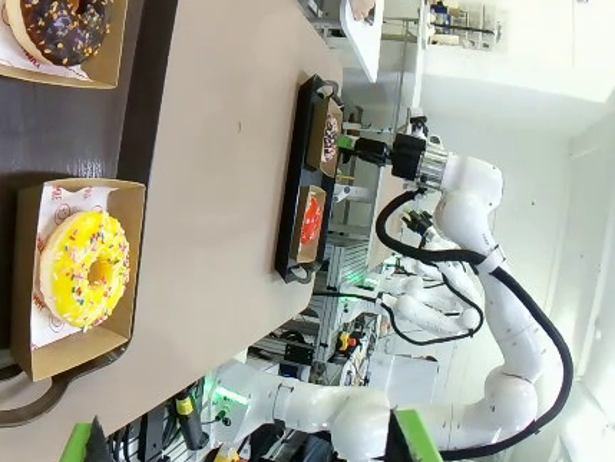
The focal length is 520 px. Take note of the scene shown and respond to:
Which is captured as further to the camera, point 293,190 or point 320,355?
point 320,355

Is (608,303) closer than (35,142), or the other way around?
(35,142)

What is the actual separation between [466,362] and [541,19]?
123.78 inches

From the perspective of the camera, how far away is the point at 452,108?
4508 millimetres

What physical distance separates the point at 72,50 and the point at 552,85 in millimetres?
4433

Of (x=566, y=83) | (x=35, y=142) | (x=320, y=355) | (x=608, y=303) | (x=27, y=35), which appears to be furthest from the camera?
(x=566, y=83)

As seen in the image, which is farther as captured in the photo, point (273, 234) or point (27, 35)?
point (273, 234)

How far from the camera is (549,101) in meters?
4.066

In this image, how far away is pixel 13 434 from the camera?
0.346 meters

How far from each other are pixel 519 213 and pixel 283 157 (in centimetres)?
423.0

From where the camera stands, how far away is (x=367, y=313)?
3037 millimetres

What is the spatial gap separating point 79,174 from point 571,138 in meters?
4.913

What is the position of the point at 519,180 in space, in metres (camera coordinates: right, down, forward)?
(1.978, -0.484, 4.554)

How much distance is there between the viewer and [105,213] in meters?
0.388

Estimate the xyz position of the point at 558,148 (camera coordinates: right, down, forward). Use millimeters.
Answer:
(2350, -782, 4435)

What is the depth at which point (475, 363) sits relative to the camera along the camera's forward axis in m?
4.384

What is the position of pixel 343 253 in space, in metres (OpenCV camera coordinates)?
(0.204, 0.124, 2.934)

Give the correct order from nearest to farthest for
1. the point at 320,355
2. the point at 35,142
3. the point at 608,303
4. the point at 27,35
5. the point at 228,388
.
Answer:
the point at 27,35, the point at 35,142, the point at 228,388, the point at 320,355, the point at 608,303

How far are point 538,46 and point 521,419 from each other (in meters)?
4.127

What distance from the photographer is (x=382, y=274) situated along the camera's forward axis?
325.8cm

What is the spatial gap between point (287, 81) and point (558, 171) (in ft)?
14.161

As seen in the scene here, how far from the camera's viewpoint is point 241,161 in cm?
71.8

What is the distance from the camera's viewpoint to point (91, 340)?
0.405 m
